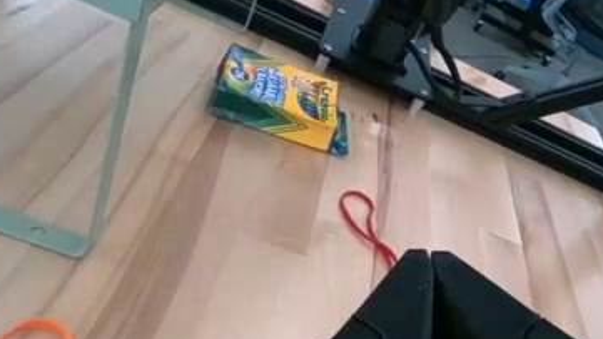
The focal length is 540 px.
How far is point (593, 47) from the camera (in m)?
2.983
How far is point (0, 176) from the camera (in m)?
0.293
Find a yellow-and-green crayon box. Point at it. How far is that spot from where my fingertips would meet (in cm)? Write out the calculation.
Where the fingertips would meet: at (432, 280), depth ~ 11.0 cm
Yellow-and-green crayon box: at (274, 97), depth ~ 42.9 cm
Forward = object depth - fingertip depth = 42.9 - 11.0 = 31.9 cm
Right of the fingertips ~ -9.5 cm
Down from the fingertips ~ -8.9 cm
Distance = sqrt(forward**2 + right**2 + down**2) = sqrt(31.9**2 + (-9.5)**2 + (-8.9)**2) = 34.5 cm
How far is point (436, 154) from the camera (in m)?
0.525
